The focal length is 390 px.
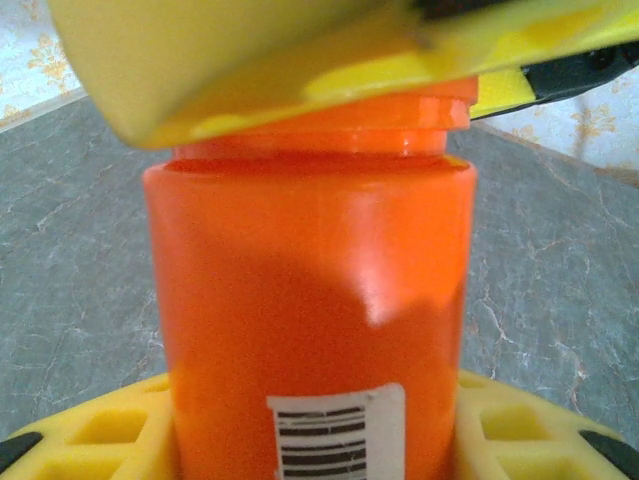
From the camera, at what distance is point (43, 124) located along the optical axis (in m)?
0.458

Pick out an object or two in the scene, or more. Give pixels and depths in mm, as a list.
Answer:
- barcode label (334, 435): 52 mm
- orange pill bottle (310, 301): 47 mm

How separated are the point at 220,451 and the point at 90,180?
42.3 cm

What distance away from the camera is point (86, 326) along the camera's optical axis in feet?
0.980

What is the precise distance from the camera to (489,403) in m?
0.068

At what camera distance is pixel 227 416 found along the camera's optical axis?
0.054 meters

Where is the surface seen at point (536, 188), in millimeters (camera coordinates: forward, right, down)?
(493, 281, -66)

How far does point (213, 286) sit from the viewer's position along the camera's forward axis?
1.95 inches

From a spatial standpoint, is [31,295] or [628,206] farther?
[628,206]

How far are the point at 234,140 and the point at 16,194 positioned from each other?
1.430 feet

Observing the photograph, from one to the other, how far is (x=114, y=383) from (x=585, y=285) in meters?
0.433

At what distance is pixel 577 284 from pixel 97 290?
0.448 m

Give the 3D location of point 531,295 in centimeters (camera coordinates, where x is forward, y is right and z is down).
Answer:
(37.4, 20.8, 5.2)

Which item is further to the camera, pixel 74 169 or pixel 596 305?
pixel 74 169

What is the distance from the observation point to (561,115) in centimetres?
57.1

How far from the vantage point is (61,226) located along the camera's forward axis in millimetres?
360

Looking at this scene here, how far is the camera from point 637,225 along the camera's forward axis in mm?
467
